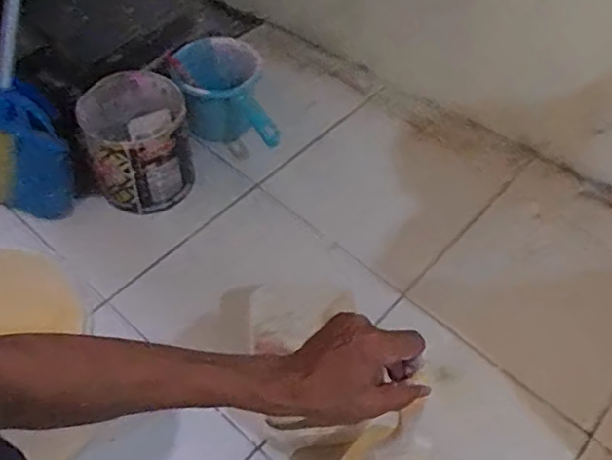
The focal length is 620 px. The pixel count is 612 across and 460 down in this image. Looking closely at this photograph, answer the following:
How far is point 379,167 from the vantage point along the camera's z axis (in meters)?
1.03

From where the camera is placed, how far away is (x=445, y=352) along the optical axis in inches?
31.96

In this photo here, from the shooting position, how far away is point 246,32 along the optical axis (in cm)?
119.8

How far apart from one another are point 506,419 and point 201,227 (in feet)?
1.61

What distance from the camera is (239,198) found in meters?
0.95

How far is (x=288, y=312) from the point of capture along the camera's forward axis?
0.82m

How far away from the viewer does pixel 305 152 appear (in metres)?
1.03

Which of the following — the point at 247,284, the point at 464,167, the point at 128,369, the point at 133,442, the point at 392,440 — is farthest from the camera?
the point at 464,167

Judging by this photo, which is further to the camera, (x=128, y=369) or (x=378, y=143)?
(x=378, y=143)

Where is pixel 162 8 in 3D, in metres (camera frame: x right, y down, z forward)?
(-0.276, -0.426, 1.200)

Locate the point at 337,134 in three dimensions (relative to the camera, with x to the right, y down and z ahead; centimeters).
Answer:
(5.4, -16.3, 106.0)

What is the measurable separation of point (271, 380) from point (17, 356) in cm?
18.7

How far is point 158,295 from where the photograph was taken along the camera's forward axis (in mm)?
839

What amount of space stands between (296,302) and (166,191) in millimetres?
258

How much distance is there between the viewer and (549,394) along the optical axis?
80.1 centimetres

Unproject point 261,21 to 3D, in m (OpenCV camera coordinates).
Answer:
(-0.083, -0.389, 1.168)

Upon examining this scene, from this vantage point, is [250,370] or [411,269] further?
[411,269]

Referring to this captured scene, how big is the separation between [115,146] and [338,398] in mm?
494

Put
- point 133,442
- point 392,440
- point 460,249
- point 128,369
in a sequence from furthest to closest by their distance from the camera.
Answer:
point 460,249, point 133,442, point 392,440, point 128,369

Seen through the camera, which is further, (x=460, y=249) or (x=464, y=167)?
(x=464, y=167)

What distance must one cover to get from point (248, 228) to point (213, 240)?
5.3cm

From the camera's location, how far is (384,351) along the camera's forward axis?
1.592 feet

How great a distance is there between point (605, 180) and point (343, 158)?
16.81 inches
